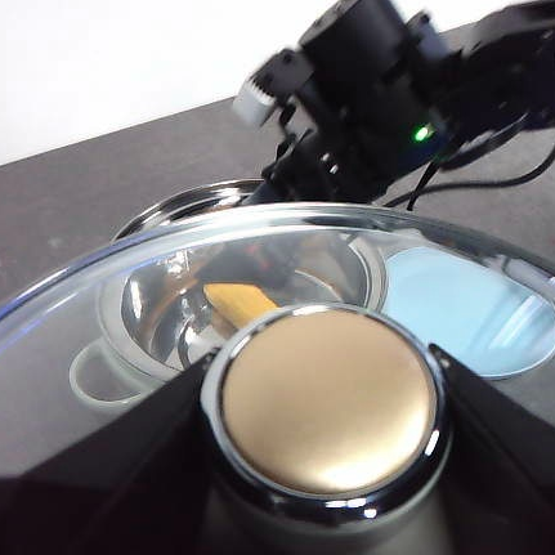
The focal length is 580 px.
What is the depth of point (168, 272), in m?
0.194
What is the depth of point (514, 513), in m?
0.083
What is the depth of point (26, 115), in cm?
80.0
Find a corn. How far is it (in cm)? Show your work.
Location: (240, 304)
Edges: (220, 317), (252, 285)
Apparent span = √((252 - 220)² + (317 - 285)²) = 45 px
Actual span ≈ 1.5 cm
Distance from the camera = focal length · actual span / apparent span = 580 · 1.5 / 45 = 19.3 cm
